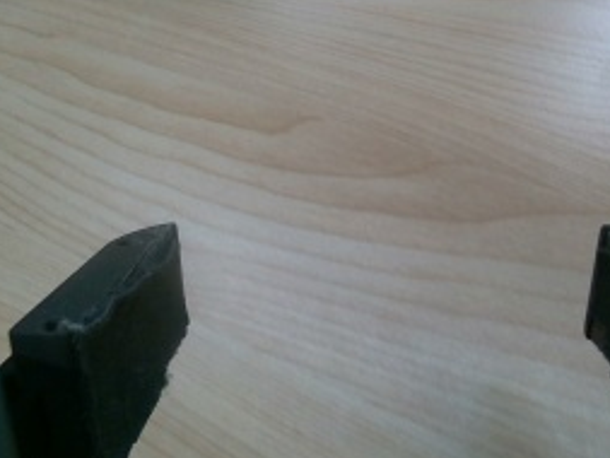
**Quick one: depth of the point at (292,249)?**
Around 6.6 inches

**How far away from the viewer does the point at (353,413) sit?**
Around 5.4 inches

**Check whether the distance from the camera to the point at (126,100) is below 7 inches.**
No

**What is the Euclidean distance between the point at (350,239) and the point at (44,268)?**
Around 4.0 inches

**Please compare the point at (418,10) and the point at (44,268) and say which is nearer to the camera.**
The point at (44,268)

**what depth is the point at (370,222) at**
Around 6.6 inches

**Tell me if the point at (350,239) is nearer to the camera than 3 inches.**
No

